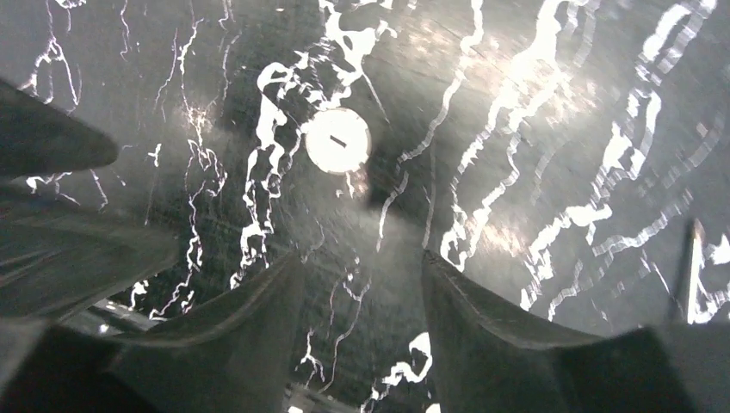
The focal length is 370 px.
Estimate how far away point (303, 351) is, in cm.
27.5
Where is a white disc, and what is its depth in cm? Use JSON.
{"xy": [338, 133], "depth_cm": 22.4}
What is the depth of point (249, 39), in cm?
21.6
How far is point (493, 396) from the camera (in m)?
0.068
